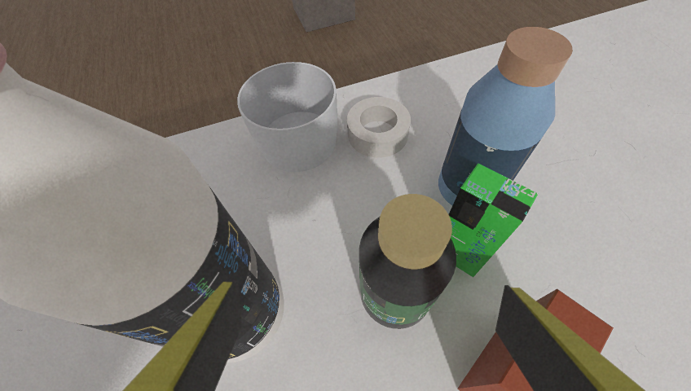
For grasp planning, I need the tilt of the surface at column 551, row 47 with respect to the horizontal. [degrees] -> around 0 deg
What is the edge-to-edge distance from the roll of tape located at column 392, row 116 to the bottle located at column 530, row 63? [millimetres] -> around 39 millimetres
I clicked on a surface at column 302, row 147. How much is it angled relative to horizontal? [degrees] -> around 87 deg
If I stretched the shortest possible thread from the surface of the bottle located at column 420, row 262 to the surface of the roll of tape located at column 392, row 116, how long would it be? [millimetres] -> around 91 millimetres
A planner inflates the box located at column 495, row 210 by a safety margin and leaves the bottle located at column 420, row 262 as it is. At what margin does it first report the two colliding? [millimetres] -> around 16 millimetres
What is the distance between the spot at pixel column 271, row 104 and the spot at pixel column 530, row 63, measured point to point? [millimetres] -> around 208 millimetres
